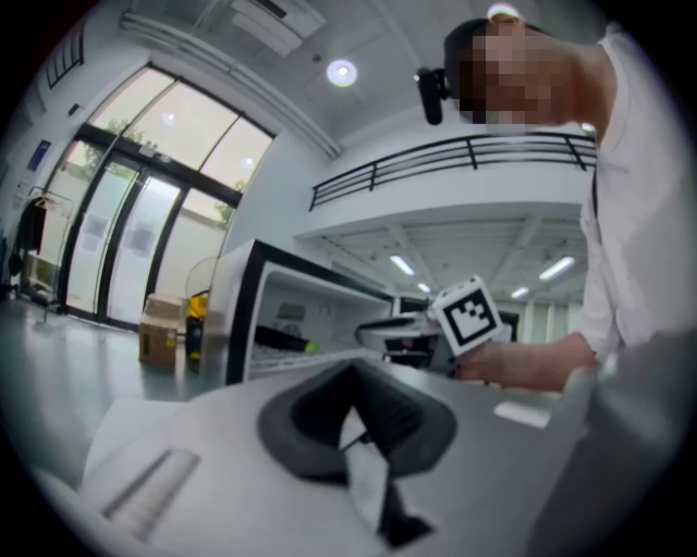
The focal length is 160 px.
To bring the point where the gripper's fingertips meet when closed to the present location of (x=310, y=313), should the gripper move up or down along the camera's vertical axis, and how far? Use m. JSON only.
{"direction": "down", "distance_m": 0.061}

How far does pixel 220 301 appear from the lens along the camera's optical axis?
9.10 inches

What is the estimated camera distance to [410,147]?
89.88 inches

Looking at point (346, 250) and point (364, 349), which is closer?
point (364, 349)

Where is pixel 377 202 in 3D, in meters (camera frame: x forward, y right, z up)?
(2.120, 0.373, 1.033)

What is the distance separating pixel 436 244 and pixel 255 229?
10.958ft

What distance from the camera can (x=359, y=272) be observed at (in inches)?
188.02

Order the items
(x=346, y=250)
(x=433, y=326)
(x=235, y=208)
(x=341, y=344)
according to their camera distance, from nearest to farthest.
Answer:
(x=433, y=326) → (x=341, y=344) → (x=235, y=208) → (x=346, y=250)

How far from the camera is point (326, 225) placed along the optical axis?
266.1cm

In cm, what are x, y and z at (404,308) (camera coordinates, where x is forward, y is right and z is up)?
(44.3, 15.3, -8.6)

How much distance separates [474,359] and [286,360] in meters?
0.305

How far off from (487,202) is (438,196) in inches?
20.93

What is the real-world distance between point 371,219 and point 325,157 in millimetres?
2993

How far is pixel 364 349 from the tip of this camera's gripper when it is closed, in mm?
401

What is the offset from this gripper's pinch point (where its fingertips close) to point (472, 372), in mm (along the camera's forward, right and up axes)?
(65, 159, -77)

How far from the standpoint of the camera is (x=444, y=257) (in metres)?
3.277

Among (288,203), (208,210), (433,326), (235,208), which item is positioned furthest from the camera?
(288,203)

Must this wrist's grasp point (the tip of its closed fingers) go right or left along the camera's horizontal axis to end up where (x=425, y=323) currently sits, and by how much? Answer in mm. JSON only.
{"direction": "right", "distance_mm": 95}

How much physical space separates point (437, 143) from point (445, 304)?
296.6 cm

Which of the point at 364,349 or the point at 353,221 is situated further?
the point at 353,221

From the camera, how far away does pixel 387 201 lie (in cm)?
202.6

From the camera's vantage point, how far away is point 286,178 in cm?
299.5

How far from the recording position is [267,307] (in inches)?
15.50

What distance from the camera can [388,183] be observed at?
7.681 ft

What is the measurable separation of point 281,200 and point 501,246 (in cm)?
425.5

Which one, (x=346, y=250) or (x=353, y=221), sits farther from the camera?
(x=346, y=250)

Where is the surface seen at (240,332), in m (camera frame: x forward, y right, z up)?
(0.166, -0.129, -0.064)
